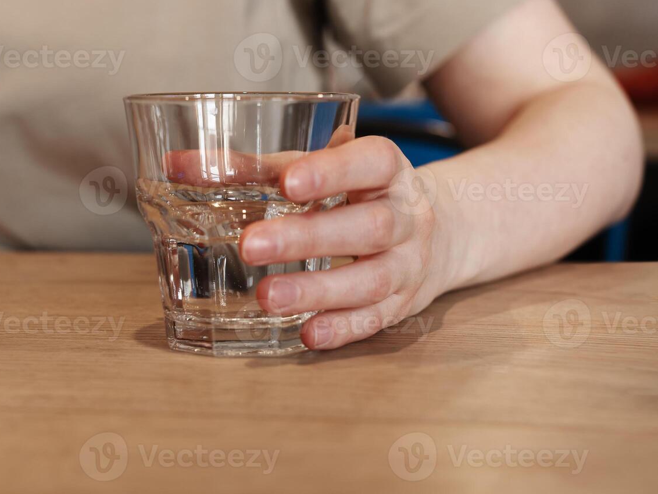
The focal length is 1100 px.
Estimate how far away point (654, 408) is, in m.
0.365
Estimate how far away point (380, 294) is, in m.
0.422
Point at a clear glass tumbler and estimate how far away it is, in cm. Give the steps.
Location: (222, 199)
Edge pixels: (210, 352), (238, 92)
Apparent span = √((238 - 210)² + (352 - 92)²) = 262 px
True span ≈ 9.8 cm
Depth = focal length · true span / apparent span = 1100 · 9.8 / 262 = 41.1 cm
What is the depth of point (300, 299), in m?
0.401
